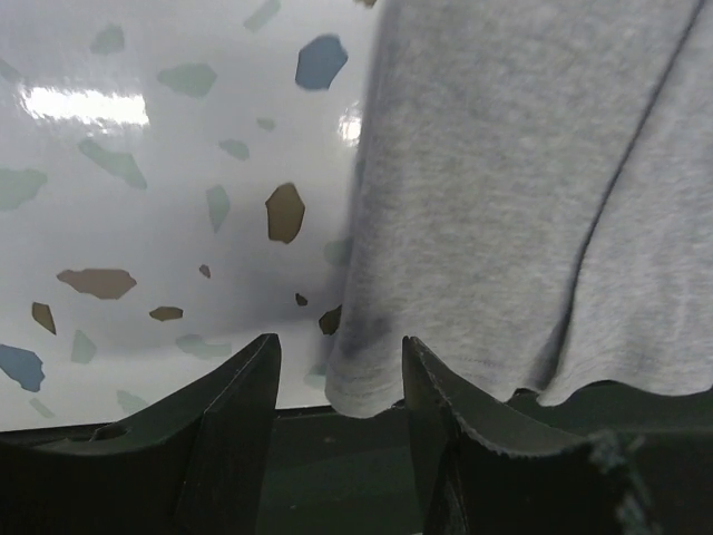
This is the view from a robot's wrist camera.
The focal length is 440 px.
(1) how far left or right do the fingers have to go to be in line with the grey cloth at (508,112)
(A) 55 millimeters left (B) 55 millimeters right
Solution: B
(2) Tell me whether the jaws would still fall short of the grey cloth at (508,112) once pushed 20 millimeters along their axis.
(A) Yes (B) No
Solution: A
